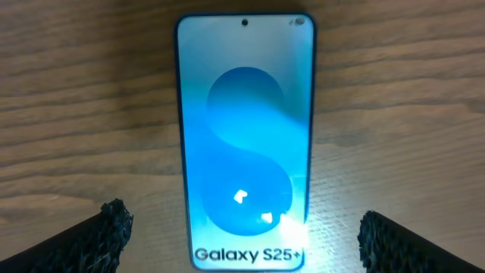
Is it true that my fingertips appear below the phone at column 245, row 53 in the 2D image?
yes
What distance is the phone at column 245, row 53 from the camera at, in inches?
5.3
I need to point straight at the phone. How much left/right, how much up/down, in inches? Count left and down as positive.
(+0.0, -2.1)
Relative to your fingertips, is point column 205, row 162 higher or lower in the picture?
higher
